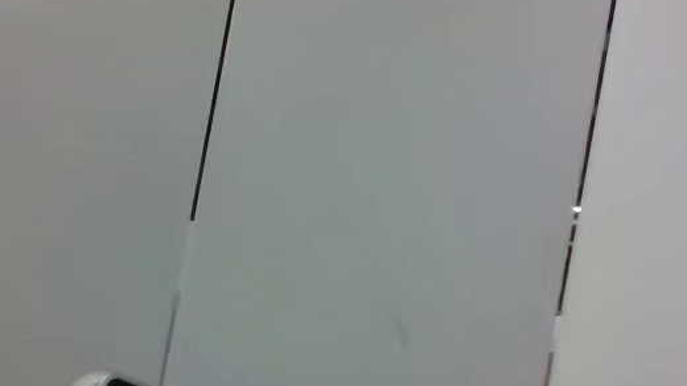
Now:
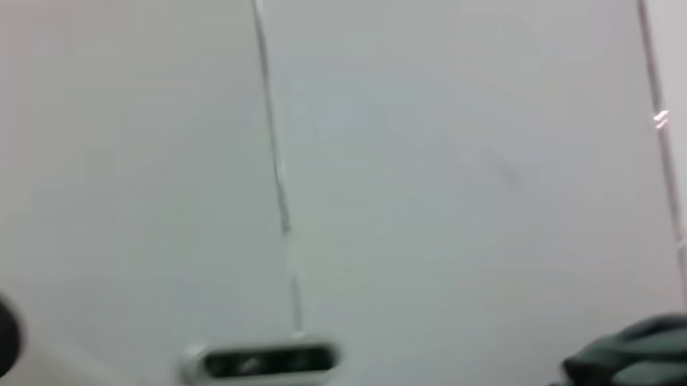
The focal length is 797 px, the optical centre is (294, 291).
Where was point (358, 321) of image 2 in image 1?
out of view
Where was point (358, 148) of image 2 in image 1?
[260, 264]
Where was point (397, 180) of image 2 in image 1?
[286, 305]
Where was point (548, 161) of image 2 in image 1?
[434, 332]
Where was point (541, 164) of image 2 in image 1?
[426, 332]
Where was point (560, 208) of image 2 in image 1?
[431, 379]
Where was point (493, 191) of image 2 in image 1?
[374, 343]
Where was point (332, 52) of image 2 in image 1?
[265, 165]
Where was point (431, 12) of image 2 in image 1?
[371, 157]
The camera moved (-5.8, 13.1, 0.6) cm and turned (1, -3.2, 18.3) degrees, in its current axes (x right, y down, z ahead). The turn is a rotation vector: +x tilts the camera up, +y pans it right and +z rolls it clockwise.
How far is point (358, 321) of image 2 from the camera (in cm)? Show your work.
Same point in image 1: out of view, so can't triangulate
Estimated depth ≈ 76.3 cm
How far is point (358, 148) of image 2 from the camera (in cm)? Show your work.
Same point in image 1: (260, 264)
Lens distortion: small
Corrected for the turn = (260, 264) rotated by (-1, 3.2, -18.3) degrees = (299, 283)
Shift in y = 283 - 148 = 135 px
Pixels from centre = 283 - 291 = -8 px
Depth = (focal length × move down - pixels from centre × move ahead) / shift = (797 × 13.1 - (-8) × 0.6) / 135 = (10440.7 - (-4.8)) / 135 = 10445.5 / 135 = 77.4 cm
